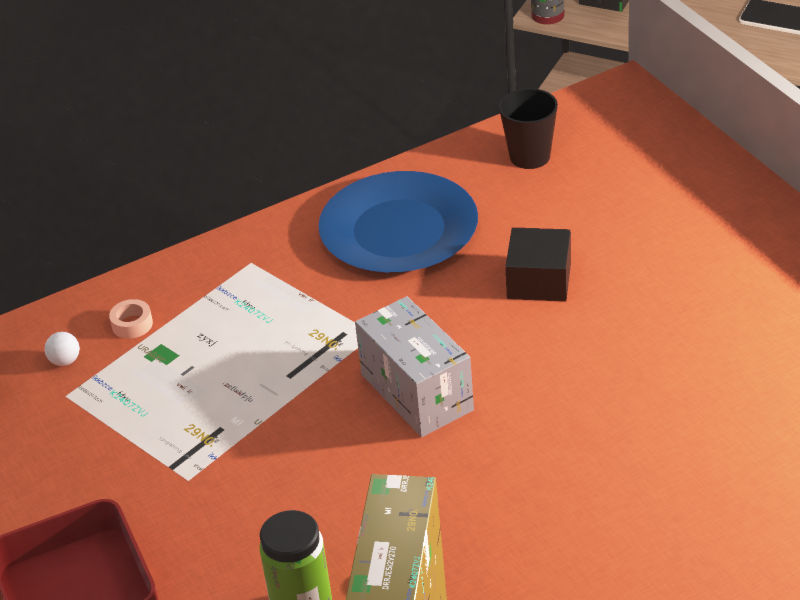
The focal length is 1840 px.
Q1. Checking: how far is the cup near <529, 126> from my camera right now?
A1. 2.30 meters.

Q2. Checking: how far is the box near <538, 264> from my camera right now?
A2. 2.14 meters.

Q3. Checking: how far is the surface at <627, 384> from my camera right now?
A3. 2.05 meters.

